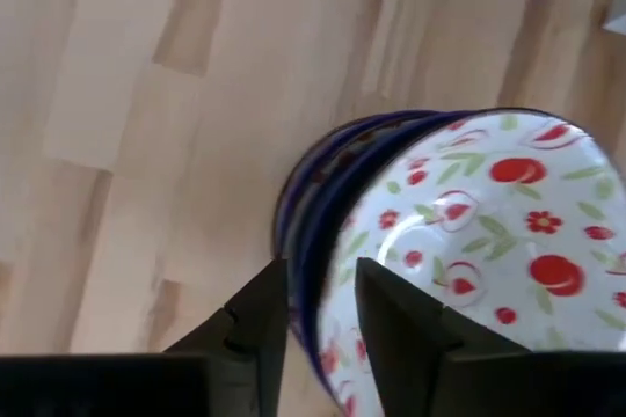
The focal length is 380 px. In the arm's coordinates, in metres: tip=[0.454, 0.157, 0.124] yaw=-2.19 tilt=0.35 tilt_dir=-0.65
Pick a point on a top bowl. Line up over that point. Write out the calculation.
Top bowl: pixel (493, 216)
Spot straight below the gripper: (325, 272)
Gap right in the image: about 0.078 m
Gap up in the image: about 0.016 m
Image right, in the arm's axes = (cos(yaw), sin(yaw)) = (cos(-2.19), sin(-2.19)) = (-0.580, -0.814)
Image up, in the arm's axes = (-sin(yaw), cos(yaw)) = (0.814, -0.580)
Move = gap right * image right + gap up * image up = 0.078 * (-0.580, -0.814) + 0.016 * (0.814, -0.580) = (-0.032, -0.073) m
New position = tip + move = (0.454, 0.157) + (-0.032, -0.073) = (0.422, 0.084) m
Length of the move = sqrt((-0.032)^2 + (-0.073)^2) = 0.080 m
Lined up before the move (within 0.02 m)? 0.080 >= 0.02, so no
